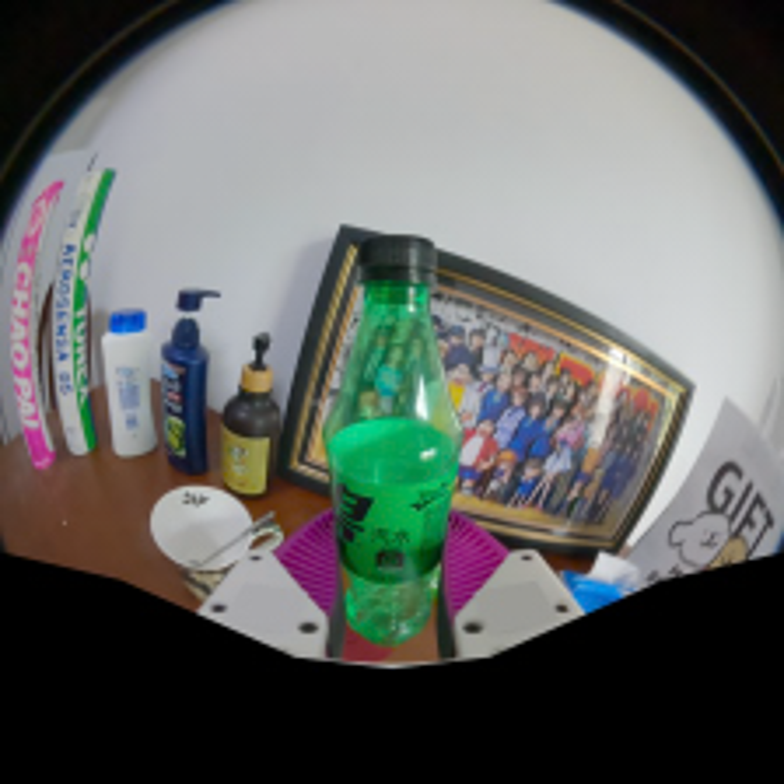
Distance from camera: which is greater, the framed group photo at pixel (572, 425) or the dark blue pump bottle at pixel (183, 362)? The framed group photo, by depth.
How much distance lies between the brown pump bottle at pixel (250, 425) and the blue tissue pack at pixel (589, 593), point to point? Just about 44.4 centimetres.
